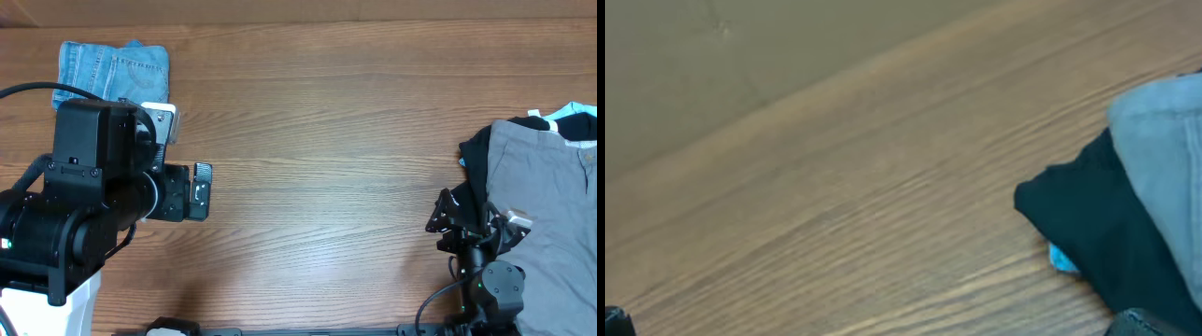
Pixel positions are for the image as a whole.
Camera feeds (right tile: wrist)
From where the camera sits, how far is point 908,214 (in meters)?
0.381

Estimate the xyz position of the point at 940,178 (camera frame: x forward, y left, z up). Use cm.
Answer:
(39.7, -2.8, -0.8)

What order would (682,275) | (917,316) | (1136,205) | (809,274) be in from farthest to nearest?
(682,275) > (809,274) > (917,316) > (1136,205)

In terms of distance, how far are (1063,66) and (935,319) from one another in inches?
10.39

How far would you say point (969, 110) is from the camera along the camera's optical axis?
1.493 feet

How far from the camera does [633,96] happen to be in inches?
22.86

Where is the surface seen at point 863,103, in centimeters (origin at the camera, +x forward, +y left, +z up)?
(53.7, 4.3, 6.8)

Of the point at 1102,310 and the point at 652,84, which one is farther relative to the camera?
the point at 652,84

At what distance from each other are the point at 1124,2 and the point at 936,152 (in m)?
0.251

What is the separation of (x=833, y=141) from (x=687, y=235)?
16.5 cm

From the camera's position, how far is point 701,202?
1.650ft

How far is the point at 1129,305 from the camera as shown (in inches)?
9.60

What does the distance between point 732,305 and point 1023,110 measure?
0.277 meters

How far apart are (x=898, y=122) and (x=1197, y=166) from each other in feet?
0.892

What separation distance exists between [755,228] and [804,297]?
108 mm

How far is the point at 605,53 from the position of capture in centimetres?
54.7

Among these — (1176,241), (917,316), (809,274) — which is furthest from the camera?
(809,274)

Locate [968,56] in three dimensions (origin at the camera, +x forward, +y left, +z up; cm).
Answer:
(53.0, -6.7, 11.6)

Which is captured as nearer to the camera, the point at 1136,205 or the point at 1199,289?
the point at 1199,289

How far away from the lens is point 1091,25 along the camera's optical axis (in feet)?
1.606

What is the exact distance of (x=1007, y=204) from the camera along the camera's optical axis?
35.2 cm

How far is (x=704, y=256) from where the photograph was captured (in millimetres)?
432

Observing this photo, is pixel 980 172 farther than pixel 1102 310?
Yes
